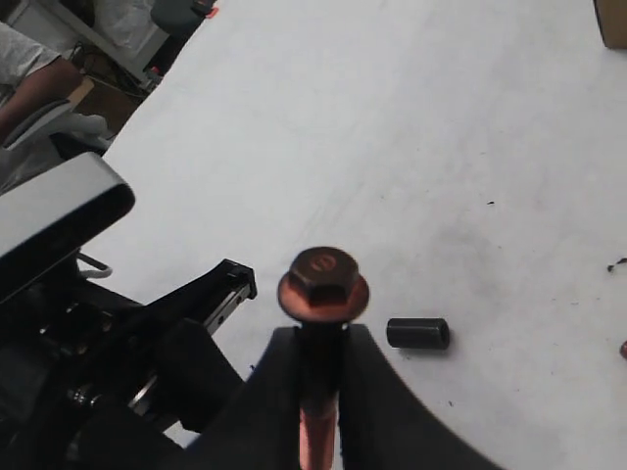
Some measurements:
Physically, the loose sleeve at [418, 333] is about 3.7 cm in length.
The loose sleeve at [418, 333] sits 28.0 cm from the camera.
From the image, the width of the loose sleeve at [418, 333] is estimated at 1.7 cm.
